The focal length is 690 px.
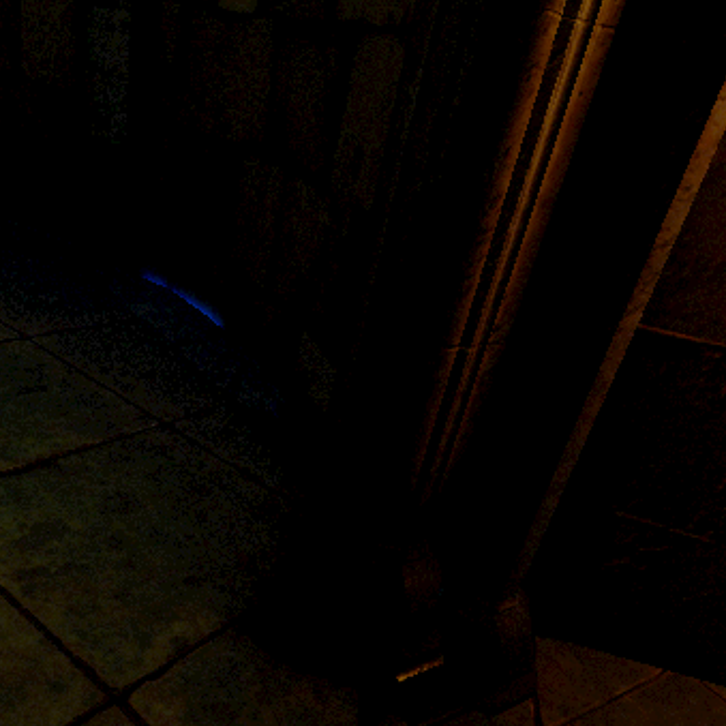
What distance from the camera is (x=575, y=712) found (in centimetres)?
209

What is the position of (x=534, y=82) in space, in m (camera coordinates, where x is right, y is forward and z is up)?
(0.33, 1.52, 0.53)

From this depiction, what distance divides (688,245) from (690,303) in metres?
0.15

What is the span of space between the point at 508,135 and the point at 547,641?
5.65 feet

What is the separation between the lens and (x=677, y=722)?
214 centimetres

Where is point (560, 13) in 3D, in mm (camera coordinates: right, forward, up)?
(368, 1493, 642)

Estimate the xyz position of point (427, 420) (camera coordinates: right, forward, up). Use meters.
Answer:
(0.16, 1.78, -0.16)

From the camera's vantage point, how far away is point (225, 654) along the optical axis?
1896 millimetres

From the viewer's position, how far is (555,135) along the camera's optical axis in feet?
5.31

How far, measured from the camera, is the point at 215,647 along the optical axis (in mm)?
1908

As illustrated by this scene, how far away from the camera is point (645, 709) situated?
2168 mm

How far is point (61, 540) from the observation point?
2.20 meters

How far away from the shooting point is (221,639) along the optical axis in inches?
76.7

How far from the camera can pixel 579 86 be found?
1.62 m
